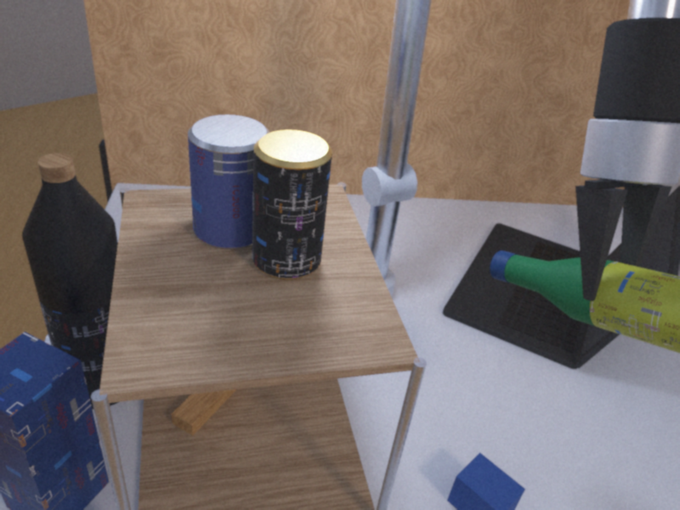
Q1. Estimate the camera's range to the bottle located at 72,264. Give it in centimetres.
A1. 57.5 centimeters.

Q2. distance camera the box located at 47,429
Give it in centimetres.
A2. 50.7 centimeters.

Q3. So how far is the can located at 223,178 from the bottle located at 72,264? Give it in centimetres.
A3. 18.8 centimeters.

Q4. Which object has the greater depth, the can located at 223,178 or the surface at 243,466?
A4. The surface at 243,466.

